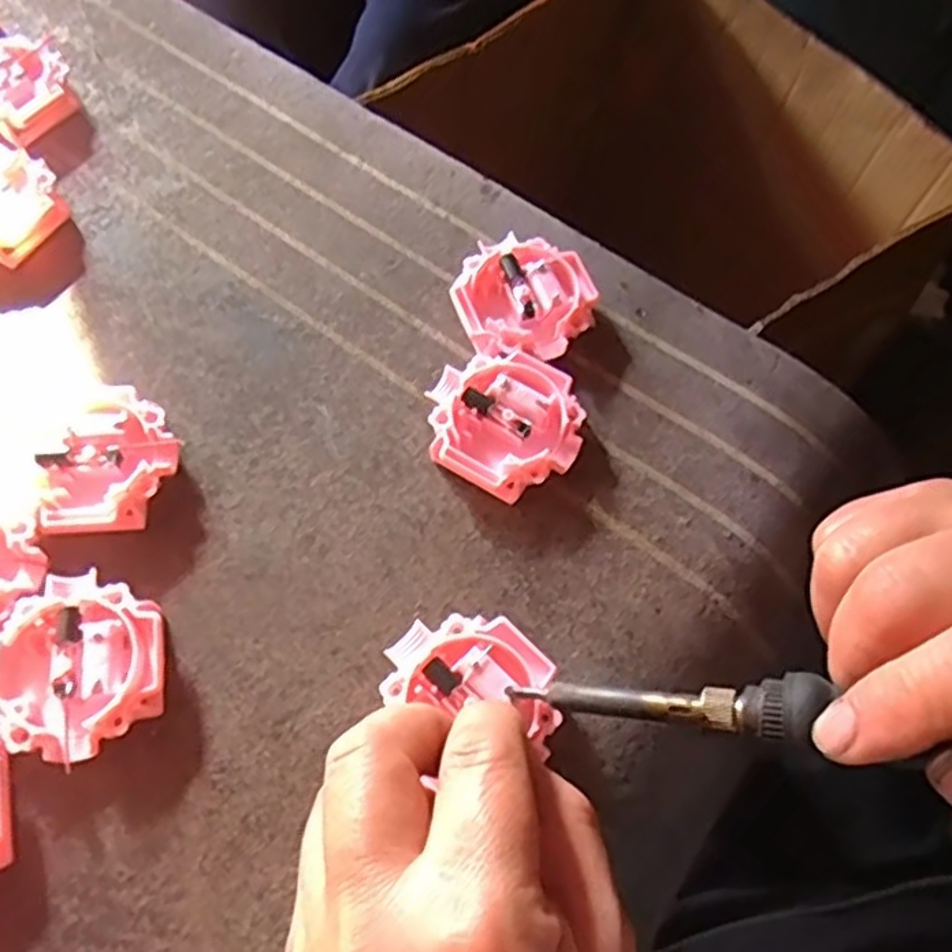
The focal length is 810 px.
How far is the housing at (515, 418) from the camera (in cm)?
29.0
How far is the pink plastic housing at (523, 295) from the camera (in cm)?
31.4
